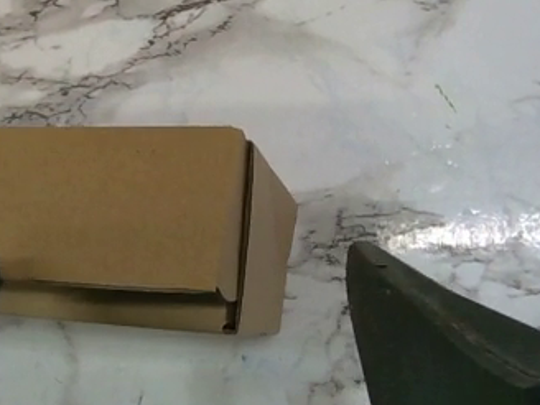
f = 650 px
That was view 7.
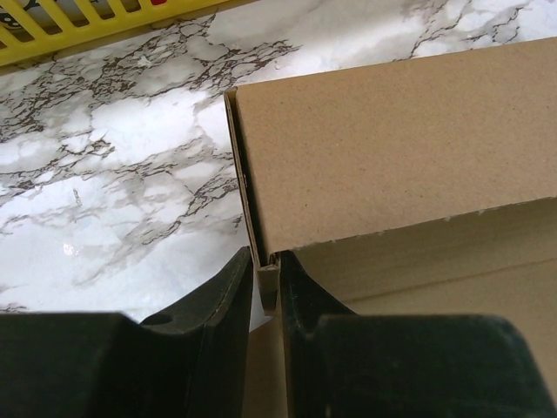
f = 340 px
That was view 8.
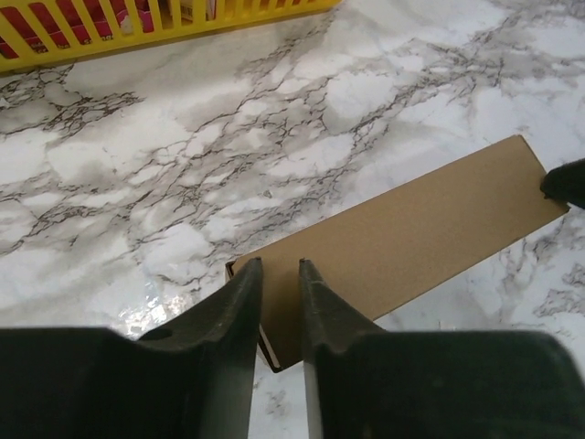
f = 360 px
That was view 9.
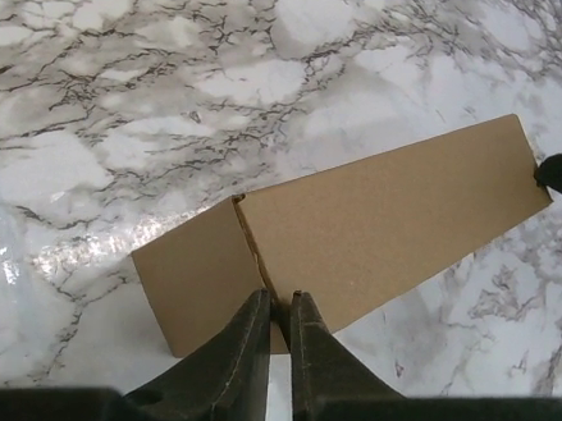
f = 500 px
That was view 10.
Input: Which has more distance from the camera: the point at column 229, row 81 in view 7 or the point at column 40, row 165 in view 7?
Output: Of the point at column 40, row 165 in view 7 and the point at column 229, row 81 in view 7, the more remote from the camera is the point at column 229, row 81 in view 7.
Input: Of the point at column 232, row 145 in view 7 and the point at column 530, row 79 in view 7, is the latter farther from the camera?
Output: Yep
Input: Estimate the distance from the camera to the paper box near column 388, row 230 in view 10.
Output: The depth of the paper box near column 388, row 230 in view 10 is 17.9 centimetres.
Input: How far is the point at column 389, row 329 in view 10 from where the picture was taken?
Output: The distance between the lens and the point at column 389, row 329 in view 10 is 29.3 centimetres.
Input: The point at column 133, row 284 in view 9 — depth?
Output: The distance between the lens and the point at column 133, row 284 in view 9 is 23.0 centimetres.
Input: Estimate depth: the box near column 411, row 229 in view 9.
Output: Seen from the camera, the box near column 411, row 229 in view 9 lies at a depth of 16.9 centimetres.
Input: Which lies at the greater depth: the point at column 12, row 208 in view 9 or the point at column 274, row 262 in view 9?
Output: In terms of distance to the camera, between the point at column 12, row 208 in view 9 and the point at column 274, row 262 in view 9 the larger belongs to the point at column 12, row 208 in view 9.
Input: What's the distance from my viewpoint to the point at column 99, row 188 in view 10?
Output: The estimated depth of the point at column 99, row 188 in view 10 from the camera is 21.9 centimetres.
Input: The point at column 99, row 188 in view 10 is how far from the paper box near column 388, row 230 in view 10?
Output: The direct distance between the paper box near column 388, row 230 in view 10 and the point at column 99, row 188 in view 10 works out to 12.5 centimetres.
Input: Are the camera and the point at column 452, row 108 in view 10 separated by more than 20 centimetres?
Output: Yep
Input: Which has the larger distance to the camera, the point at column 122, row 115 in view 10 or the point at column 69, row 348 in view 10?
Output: Checking the point at column 122, row 115 in view 10 against the point at column 69, row 348 in view 10, the farther from the camera turns out to be the point at column 122, row 115 in view 10.
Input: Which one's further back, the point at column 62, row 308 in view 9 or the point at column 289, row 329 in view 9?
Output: Given the point at column 62, row 308 in view 9 and the point at column 289, row 329 in view 9, the farther one from the lens is the point at column 62, row 308 in view 9.
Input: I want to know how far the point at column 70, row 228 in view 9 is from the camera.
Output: The point at column 70, row 228 in view 9 lies at roughly 23.2 centimetres from the camera.
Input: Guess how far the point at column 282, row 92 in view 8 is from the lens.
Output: The point at column 282, row 92 in view 8 appears at a camera distance of 10.5 centimetres.
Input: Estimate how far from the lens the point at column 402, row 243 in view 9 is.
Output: From the lens, the point at column 402, row 243 in view 9 is about 16.5 centimetres away.
